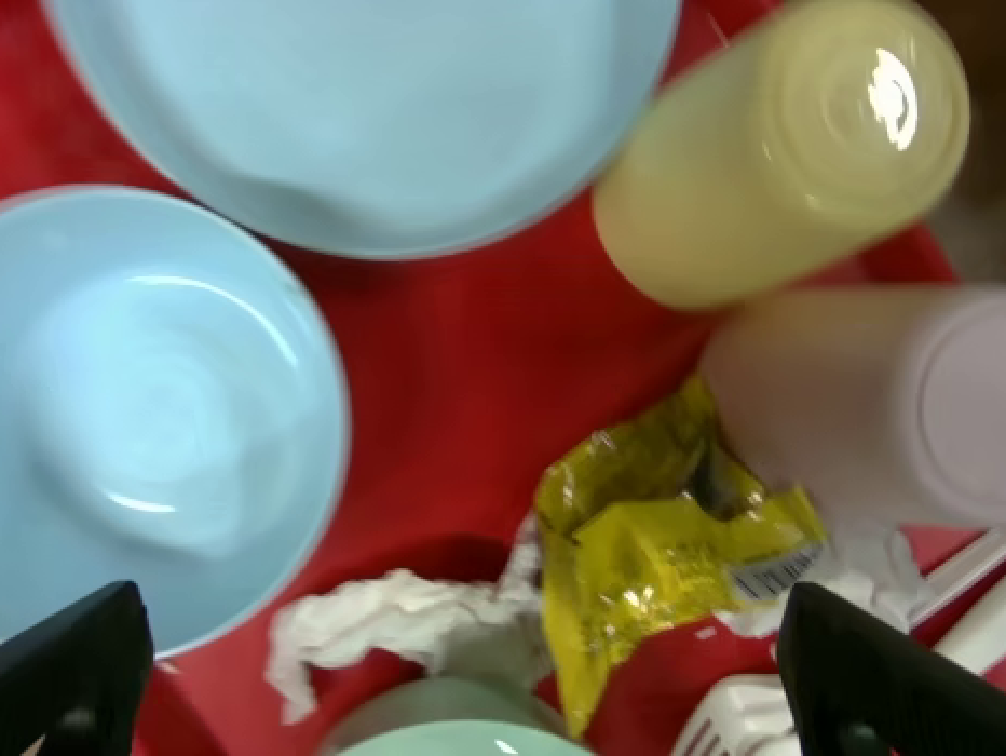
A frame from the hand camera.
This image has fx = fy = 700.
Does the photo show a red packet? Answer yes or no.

No.

Point to the yellow cup, then give the depth in cm. (Use 'can't see it' if it's out of view.)

(782,139), 15 centimeters

Find a pale blue plate. Give the pixel, then the depth in cm. (Use 'can't see it' if it's out of view.)

(361,87), 22 centimeters

